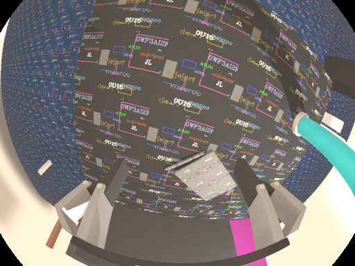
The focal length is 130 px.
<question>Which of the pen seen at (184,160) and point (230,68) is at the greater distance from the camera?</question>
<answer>the pen seen at (184,160)</answer>
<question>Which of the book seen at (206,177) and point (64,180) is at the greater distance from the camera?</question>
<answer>point (64,180)</answer>
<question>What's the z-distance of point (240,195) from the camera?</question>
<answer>47.2 cm</answer>
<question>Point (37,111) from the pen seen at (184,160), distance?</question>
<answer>207.1 cm</answer>
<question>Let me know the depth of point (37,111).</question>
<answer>95.5 cm</answer>
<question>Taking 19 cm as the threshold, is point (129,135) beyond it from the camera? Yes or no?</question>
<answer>yes</answer>
